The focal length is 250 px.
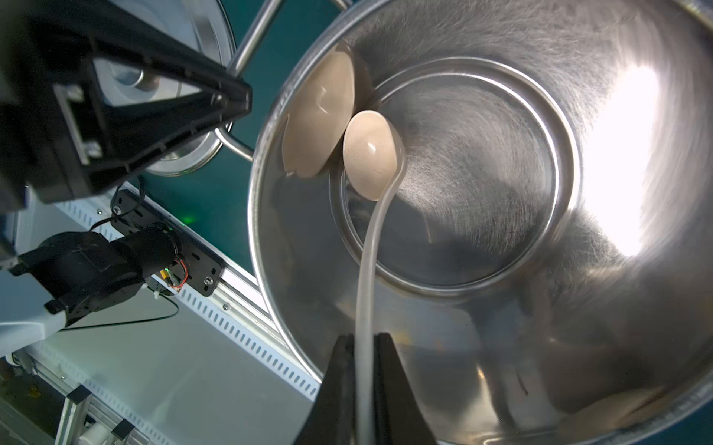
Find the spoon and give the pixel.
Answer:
(370,154)

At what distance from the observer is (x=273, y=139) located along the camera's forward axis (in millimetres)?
139

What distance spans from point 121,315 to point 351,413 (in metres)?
0.613

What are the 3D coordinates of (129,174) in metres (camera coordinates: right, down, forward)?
(-0.095, -0.016, 0.106)

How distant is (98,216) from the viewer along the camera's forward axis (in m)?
0.418

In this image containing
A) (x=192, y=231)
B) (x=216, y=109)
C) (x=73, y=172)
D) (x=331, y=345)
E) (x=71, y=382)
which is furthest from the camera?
(x=71, y=382)

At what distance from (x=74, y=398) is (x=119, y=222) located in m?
0.448

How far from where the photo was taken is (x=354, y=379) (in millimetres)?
71

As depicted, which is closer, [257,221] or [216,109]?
[216,109]

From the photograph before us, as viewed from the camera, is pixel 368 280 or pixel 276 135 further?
pixel 276 135

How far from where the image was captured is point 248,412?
45.6 cm

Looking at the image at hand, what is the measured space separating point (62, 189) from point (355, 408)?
123 mm

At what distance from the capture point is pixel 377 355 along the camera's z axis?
3.04 inches

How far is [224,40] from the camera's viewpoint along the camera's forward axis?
0.296m

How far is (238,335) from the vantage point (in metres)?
0.417

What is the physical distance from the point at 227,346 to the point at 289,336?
341 mm

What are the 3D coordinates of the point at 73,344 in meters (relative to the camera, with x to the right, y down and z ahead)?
(-0.592, 0.256, 0.525)

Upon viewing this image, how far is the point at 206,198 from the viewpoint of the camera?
1.208 feet
